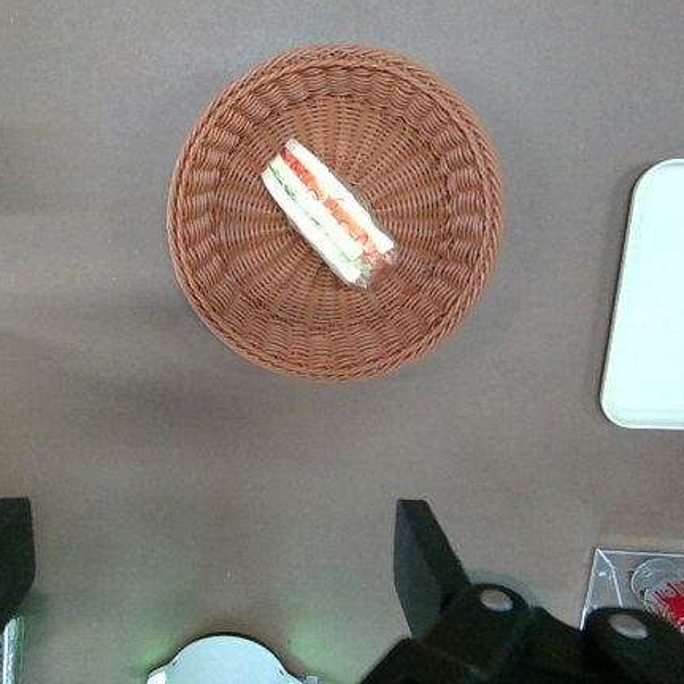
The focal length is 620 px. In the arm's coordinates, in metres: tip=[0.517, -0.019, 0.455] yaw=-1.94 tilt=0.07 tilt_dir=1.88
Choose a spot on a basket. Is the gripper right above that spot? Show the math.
Basket: pixel (229, 280)
Spot straight below the gripper: (274, 269)
Error right in the image ≈ -0.044 m
Error up in the image ≈ -0.009 m
Image right, in the arm's axes = (cos(yaw), sin(yaw)) = (cos(-1.94), sin(-1.94)) = (-0.361, -0.933)
Image up, in the arm's axes = (-sin(yaw), cos(yaw)) = (0.933, -0.361)
Move = error right · image right + error up · image up = -0.044 · (-0.361, -0.933) + (-0.009) · (0.933, -0.361) = (0.007, 0.044) m
New position = tip + move = (0.517, -0.019) + (0.007, 0.044) = (0.524, 0.025) m
Length of the move = √(0.007² + 0.044²) = 0.045 m
Lined up (within 0.02 m)? 0.045 ≥ 0.02, so no
